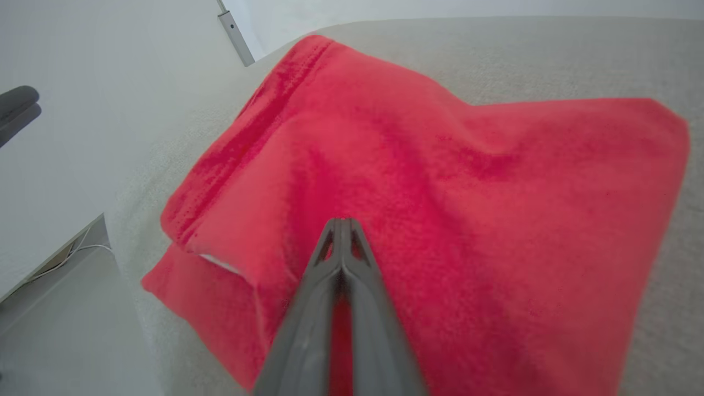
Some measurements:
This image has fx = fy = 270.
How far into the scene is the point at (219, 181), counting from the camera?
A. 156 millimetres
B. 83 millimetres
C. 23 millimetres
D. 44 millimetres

A.

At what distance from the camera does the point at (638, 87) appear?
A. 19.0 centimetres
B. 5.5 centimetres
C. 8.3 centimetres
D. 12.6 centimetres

D.

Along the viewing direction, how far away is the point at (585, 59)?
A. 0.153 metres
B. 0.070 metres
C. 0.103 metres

A.

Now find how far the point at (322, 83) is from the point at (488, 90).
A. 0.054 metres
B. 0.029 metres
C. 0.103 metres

C.

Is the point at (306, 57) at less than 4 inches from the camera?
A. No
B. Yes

A.

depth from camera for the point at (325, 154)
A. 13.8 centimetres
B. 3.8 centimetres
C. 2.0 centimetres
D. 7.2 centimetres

A.

